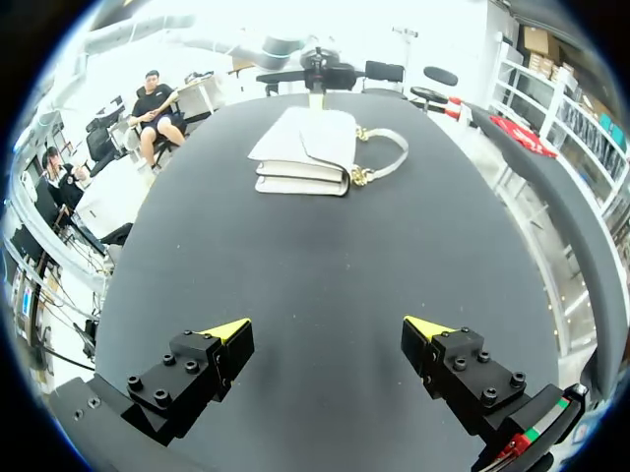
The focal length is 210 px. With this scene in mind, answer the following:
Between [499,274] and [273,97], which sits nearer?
[499,274]

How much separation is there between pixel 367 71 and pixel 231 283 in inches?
70.11

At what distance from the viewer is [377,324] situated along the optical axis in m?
0.183

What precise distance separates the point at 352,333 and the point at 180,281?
0.204m

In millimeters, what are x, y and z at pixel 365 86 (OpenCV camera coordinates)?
(334, -1364, 1391)

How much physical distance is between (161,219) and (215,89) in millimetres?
3095

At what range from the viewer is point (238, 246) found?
0.759 ft

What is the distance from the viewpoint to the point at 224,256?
223 millimetres

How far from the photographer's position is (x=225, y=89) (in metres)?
2.051

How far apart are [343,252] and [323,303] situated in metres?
0.062

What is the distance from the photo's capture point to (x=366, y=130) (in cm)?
40.3

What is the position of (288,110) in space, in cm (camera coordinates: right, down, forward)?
(-7.2, -25.4, 33.3)

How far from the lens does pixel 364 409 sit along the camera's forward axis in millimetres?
138

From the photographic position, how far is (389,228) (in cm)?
24.8

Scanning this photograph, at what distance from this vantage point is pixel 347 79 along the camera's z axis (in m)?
0.349

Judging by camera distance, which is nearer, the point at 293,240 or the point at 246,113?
the point at 293,240

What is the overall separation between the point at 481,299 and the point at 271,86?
5.056 feet

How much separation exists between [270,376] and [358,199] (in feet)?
0.775

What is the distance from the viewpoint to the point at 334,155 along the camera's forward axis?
242 millimetres

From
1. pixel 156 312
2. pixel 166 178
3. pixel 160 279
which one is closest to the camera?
pixel 156 312

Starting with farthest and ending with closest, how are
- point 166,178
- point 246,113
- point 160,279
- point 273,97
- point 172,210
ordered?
point 273,97, point 246,113, point 166,178, point 172,210, point 160,279

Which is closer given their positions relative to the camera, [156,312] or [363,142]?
[156,312]

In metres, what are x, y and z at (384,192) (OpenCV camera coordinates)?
(0.083, -0.075, 0.285)
